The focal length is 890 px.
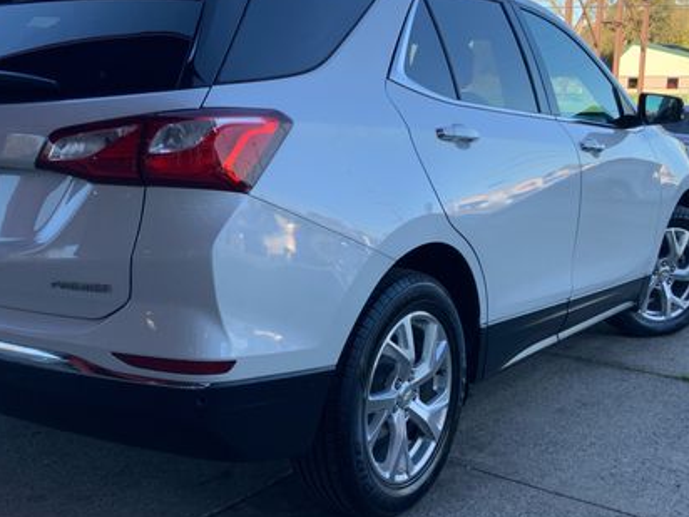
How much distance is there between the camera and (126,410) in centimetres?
233

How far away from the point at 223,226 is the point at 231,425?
0.53 m

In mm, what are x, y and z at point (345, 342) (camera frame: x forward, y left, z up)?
(2640, -1, -246)

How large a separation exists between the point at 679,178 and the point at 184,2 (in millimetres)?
3629

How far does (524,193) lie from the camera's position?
3.54 metres

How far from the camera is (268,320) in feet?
7.82

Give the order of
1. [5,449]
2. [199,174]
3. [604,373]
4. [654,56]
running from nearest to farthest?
[199,174] < [5,449] < [604,373] < [654,56]

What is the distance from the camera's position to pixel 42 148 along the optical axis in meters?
2.34

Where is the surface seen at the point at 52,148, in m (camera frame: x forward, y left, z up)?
(2.33, 0.78, 0.30)

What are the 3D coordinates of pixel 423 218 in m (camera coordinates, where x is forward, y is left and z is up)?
(2.90, -0.25, 0.13)

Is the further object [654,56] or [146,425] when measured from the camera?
[654,56]

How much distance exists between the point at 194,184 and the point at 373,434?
3.58ft

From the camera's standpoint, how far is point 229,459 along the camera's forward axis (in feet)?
8.05

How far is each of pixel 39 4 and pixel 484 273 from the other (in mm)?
1805

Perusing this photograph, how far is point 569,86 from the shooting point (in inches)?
167

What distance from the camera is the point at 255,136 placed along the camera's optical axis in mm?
2353

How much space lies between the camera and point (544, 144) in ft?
12.2

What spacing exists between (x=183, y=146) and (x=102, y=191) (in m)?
0.25

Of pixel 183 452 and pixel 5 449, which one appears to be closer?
pixel 183 452

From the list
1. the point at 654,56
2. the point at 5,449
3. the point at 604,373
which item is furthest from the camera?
the point at 654,56

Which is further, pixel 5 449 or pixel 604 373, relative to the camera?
pixel 604 373

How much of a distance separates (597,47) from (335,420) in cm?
4308

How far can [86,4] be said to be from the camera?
261 centimetres
